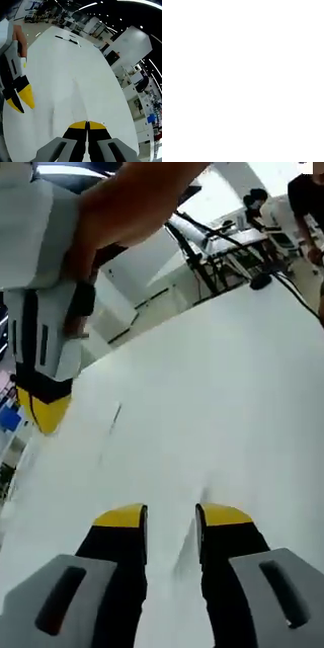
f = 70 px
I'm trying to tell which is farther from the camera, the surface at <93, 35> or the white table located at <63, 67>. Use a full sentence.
For the surface at <93, 35> versus the white table located at <63, 67>, the deeper object is the surface at <93, 35>.

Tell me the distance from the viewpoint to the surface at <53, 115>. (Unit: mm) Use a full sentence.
Along the camera's viewing axis, the surface at <53, 115> is 287 mm out.

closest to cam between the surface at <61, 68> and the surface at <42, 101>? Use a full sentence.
When the surface at <61, 68> and the surface at <42, 101> are compared by distance to the camera, the closer is the surface at <42, 101>.

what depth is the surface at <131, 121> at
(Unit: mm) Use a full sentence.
The surface at <131, 121> appears at a camera distance of 605 mm.

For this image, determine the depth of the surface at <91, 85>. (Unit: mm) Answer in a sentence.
The camera's distance to the surface at <91, 85> comes out to 569 mm.

